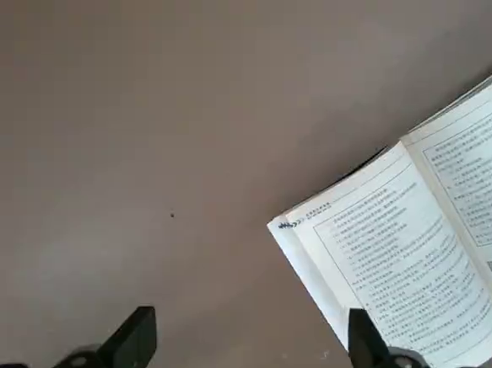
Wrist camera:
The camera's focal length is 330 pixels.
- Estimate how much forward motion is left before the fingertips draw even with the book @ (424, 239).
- roughly 16.5 cm
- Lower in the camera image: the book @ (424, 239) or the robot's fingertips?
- the robot's fingertips
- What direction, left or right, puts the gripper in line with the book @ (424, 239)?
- right
